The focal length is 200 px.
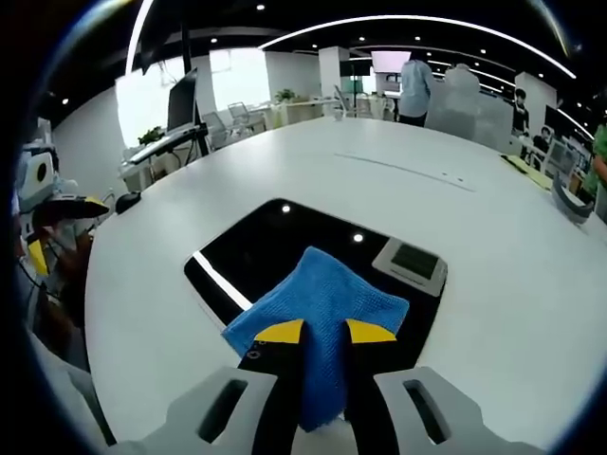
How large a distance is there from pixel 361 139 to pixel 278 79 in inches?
223.58

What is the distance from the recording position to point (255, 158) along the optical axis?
46.4 centimetres

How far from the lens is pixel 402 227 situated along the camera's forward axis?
0.214 m

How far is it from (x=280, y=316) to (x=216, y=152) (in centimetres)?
68.5

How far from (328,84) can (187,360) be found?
6.769 m

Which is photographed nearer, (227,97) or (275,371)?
(275,371)

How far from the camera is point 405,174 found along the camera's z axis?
323 mm

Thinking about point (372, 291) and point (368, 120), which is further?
point (368, 120)

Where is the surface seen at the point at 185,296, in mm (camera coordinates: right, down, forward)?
(-129, 64, 161)

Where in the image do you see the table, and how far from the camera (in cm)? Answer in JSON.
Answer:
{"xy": [474, 218], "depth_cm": 21.4}

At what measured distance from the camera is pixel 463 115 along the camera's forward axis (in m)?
0.641

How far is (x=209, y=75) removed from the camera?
10.350 feet

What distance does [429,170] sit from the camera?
340 millimetres

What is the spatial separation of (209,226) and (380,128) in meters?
0.699

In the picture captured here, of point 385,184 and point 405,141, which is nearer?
point 385,184

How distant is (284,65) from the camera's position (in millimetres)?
4248

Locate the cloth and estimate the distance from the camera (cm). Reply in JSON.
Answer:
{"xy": [318, 309], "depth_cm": 12.0}

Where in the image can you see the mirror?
(275,243)

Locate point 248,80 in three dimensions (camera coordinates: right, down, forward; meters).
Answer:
(-1.716, -3.929, 3.876)

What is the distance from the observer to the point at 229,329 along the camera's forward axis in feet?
0.380
